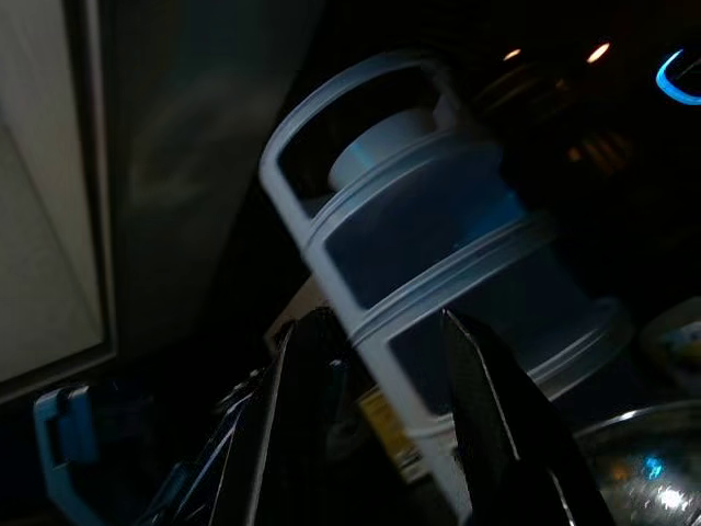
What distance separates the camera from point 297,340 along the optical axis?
88mm

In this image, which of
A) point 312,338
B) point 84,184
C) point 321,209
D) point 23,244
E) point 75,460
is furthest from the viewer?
point 23,244

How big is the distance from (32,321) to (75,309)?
0.266 feet

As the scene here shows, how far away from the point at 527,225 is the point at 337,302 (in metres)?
0.190

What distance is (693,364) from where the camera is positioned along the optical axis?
337 millimetres

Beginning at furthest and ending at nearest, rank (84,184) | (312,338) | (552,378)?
1. (84,184)
2. (552,378)
3. (312,338)

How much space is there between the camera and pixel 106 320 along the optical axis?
0.914 meters

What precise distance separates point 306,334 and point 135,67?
425 mm

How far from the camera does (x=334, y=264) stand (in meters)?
0.429

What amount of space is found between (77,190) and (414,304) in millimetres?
502

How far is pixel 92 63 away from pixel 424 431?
43.5 centimetres

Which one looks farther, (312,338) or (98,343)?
(98,343)

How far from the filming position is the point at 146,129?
49.6 centimetres

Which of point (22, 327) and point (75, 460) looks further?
point (22, 327)

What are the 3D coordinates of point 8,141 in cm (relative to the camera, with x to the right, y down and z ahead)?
(-55.7, -18.2, 71.4)

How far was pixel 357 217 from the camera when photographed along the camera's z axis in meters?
0.416

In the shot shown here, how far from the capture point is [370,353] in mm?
416

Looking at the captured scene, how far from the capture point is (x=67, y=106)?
0.456 m

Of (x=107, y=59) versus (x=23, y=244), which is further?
(x=23, y=244)

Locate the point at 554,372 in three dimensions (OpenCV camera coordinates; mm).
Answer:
(151, 87, 326)

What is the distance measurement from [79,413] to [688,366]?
41.2cm

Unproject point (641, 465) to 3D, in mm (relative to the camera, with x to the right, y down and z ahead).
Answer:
(152, 110, 229)

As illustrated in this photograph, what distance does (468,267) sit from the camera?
1.189 feet
